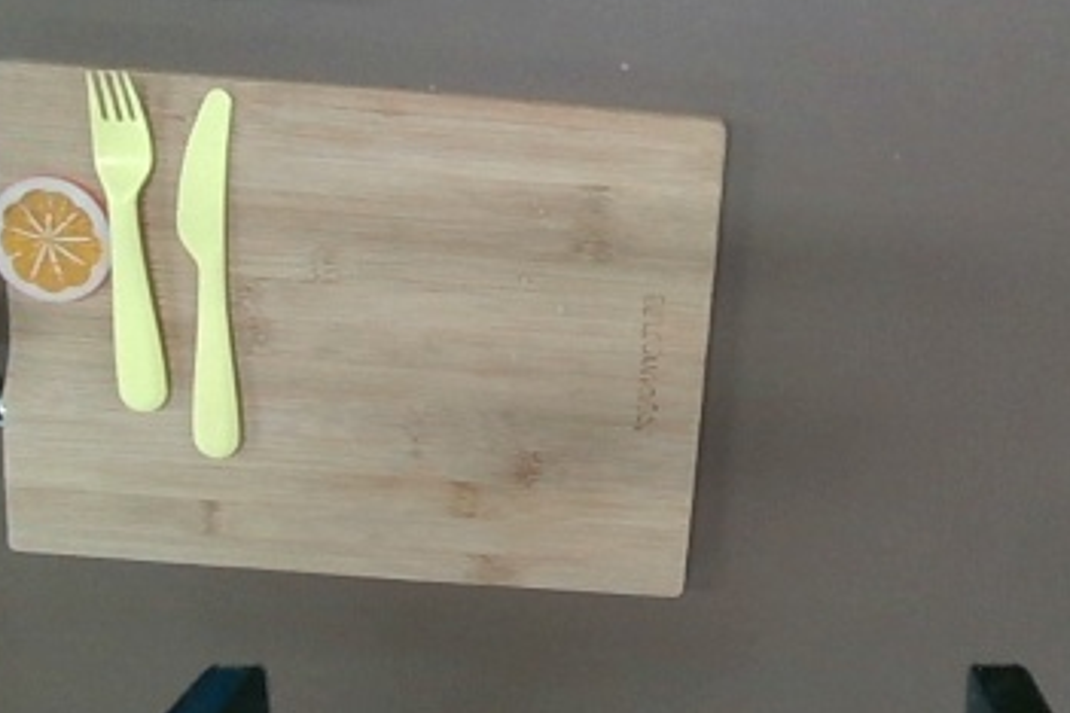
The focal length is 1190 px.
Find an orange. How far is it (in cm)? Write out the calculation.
Pixel: (47, 223)
Endpoints: (47, 178), (47, 300)
Size in the image = 300 − 178 = 122 px
Real size ≈ 5.6 cm
Depth = focal length × real size ÷ size in the image = 1190 × 5.6 ÷ 122 = 54.6 cm
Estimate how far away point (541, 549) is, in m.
0.579
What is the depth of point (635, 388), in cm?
56.4
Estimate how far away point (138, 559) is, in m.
0.575
